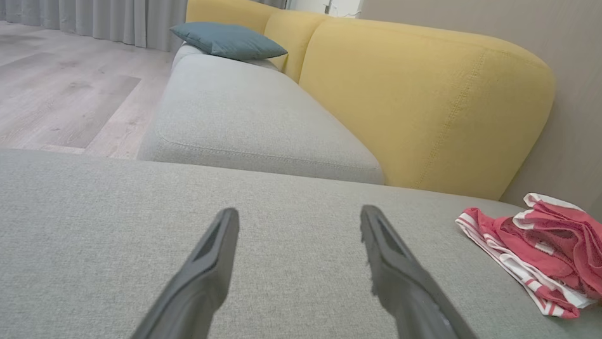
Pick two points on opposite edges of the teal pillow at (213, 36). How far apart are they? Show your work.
Real size ≈ 67.6 cm
Endpoints: (170, 28), (287, 52)
Size in pixels = √((287 - 170)² + (52 - 28)²) = 119 px
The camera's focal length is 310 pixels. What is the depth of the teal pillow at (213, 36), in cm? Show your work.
Distance = focal length × real size / size in pixels = 310 × 67.6 / 119 = 176.1 cm
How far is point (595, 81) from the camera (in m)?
0.67
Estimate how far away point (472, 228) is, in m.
0.43
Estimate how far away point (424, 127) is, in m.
0.72
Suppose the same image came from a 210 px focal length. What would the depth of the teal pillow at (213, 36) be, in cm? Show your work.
Distance = focal length × real size / size in pixels = 210 × 67.6 / 119 = 119.3 cm
